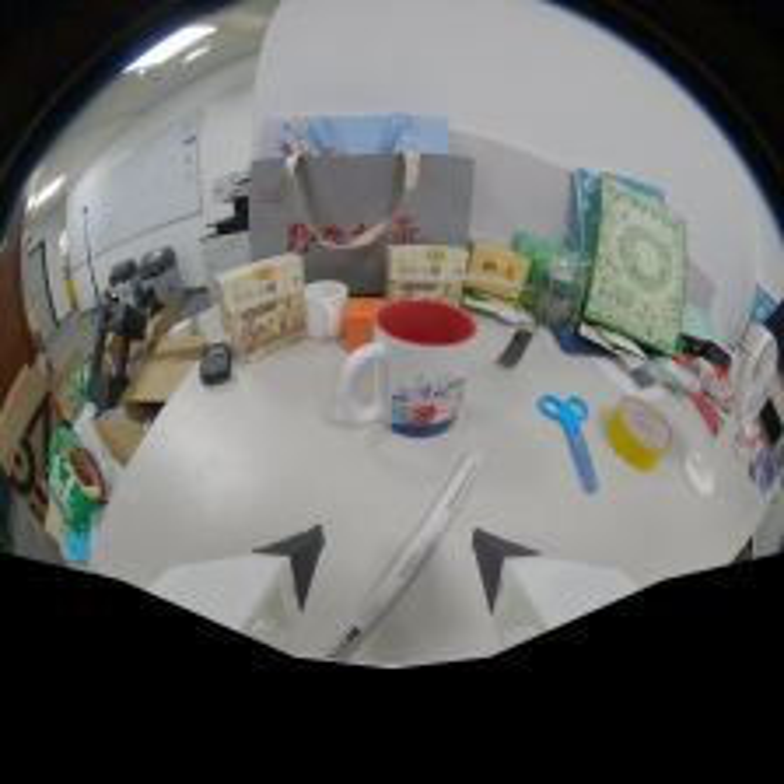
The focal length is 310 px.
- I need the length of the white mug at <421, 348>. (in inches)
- approximately 4.7 inches
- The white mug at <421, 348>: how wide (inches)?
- approximately 3.3 inches
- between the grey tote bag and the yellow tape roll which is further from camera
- the grey tote bag
